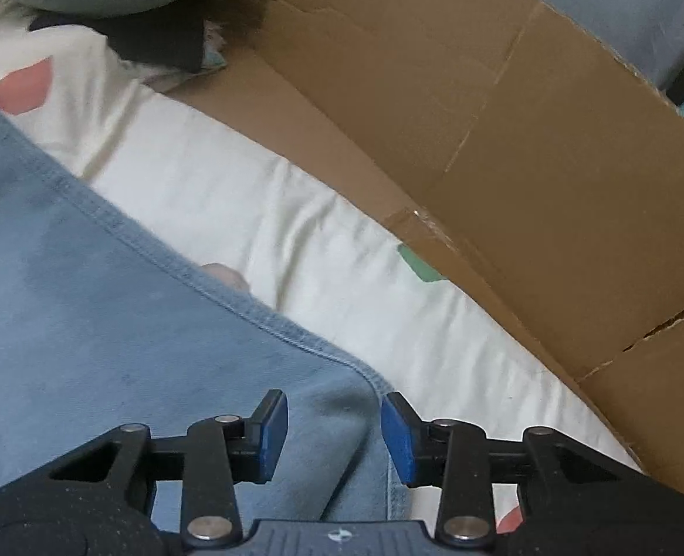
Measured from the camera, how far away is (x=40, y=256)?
0.263m

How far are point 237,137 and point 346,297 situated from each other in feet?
0.584

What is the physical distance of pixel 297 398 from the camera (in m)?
0.255

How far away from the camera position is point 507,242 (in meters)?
0.345

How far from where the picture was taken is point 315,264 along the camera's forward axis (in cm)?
31.9

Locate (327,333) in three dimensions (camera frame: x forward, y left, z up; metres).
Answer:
(0.293, 0.010, -0.038)

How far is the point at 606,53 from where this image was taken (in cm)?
21.3

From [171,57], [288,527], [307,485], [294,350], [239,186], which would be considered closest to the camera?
[288,527]

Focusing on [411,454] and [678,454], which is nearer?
[411,454]

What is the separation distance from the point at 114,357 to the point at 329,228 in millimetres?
187

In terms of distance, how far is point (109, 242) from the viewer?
274 mm

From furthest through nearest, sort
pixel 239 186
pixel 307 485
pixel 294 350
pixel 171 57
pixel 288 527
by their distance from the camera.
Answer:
pixel 171 57, pixel 239 186, pixel 294 350, pixel 307 485, pixel 288 527

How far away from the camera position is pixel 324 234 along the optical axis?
334mm

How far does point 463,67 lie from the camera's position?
311 mm

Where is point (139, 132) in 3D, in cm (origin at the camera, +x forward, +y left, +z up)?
(34.0, 18.1, 13.0)

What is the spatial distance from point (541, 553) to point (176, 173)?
35.1 cm

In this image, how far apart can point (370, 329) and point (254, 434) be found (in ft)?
0.699

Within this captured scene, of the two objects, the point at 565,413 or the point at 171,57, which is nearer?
the point at 565,413

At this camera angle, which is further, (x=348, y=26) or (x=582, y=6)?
(x=348, y=26)

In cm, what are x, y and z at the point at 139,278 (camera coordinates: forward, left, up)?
(27.2, 13.7, 0.0)

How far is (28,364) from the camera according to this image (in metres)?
0.231

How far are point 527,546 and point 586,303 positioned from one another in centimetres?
30.3

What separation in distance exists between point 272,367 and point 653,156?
0.283 metres
